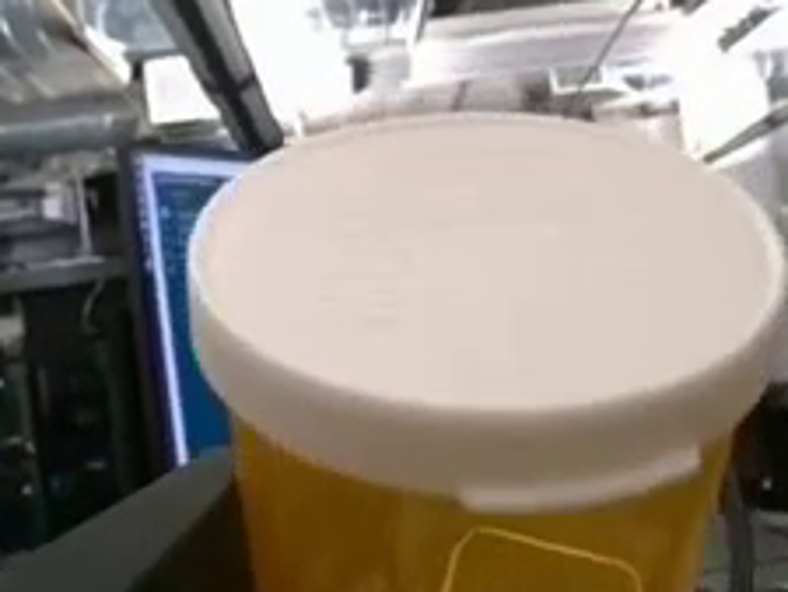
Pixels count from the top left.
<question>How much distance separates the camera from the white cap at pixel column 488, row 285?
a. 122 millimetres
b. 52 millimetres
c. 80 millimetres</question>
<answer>c. 80 millimetres</answer>
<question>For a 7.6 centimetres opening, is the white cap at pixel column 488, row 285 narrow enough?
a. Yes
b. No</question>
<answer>a. Yes</answer>
